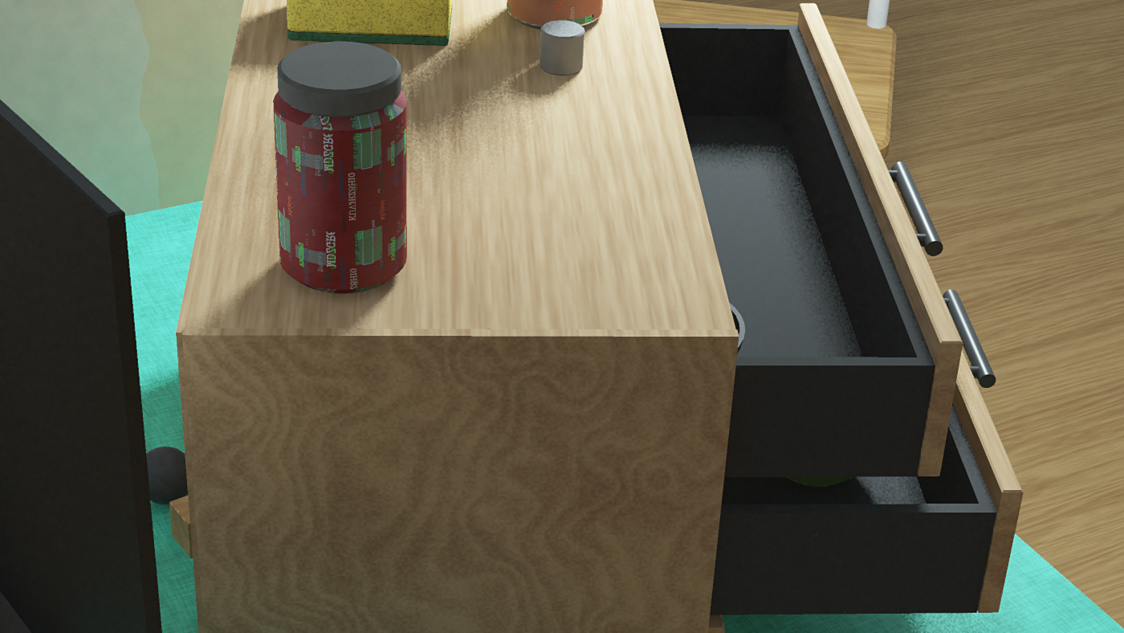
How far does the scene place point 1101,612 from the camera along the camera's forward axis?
128.3 centimetres

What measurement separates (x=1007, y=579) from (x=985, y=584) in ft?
0.706

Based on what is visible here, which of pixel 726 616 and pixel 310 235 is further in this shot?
pixel 726 616

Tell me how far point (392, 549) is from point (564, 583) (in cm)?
9.8

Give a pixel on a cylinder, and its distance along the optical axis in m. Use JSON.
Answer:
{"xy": [561, 47], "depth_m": 1.243}

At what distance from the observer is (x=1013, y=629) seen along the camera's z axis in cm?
126.5

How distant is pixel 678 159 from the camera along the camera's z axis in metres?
1.160

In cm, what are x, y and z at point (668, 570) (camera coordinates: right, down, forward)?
(5.9, 14.0, 107.1)

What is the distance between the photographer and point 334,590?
3.494 feet

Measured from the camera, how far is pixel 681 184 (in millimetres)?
1133

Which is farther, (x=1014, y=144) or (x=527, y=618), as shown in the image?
(x=1014, y=144)

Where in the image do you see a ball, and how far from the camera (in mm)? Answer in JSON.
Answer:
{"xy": [166, 475], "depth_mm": 1316}

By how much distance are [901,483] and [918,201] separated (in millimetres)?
178

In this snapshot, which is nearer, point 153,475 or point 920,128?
point 153,475

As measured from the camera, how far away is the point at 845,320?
1192 mm

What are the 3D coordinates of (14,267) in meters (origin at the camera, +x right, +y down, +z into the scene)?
(-0.266, -0.024, 0.942)

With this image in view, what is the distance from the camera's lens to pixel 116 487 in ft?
2.996

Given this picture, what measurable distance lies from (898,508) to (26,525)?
47.9 centimetres

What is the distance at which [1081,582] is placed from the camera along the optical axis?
2.433 meters
